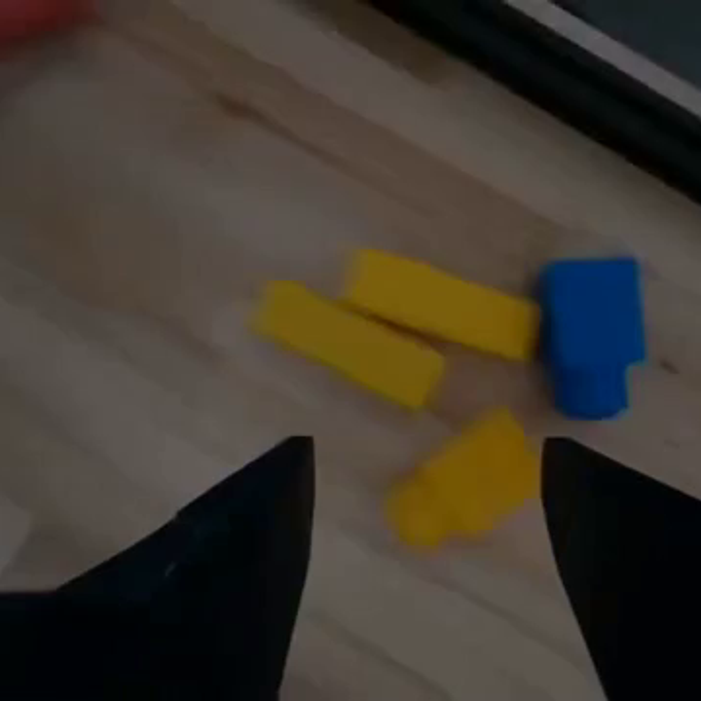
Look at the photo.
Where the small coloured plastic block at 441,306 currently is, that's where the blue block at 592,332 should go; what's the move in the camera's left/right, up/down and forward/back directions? 52 mm left / 10 mm up / 17 mm forward
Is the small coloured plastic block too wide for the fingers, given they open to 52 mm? no
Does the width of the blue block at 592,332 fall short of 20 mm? no
